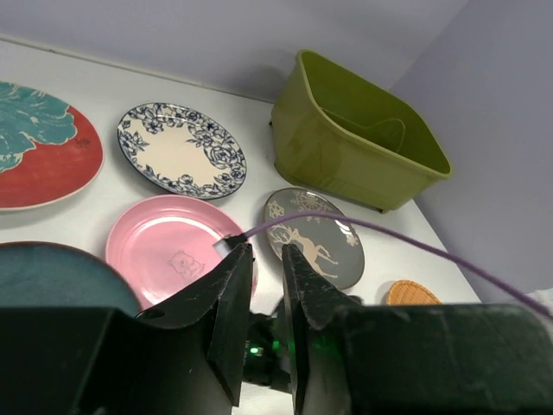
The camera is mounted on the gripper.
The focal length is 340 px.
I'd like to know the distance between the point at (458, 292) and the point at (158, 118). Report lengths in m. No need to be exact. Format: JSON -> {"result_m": 0.72}
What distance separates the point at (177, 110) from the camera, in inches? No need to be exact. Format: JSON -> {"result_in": 24}
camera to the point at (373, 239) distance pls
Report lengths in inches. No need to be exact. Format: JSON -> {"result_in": 28}
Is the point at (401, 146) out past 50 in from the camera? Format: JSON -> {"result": false}
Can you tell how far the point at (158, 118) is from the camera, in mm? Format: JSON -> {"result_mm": 578}
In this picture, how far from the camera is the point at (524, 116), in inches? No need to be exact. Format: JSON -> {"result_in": 29}
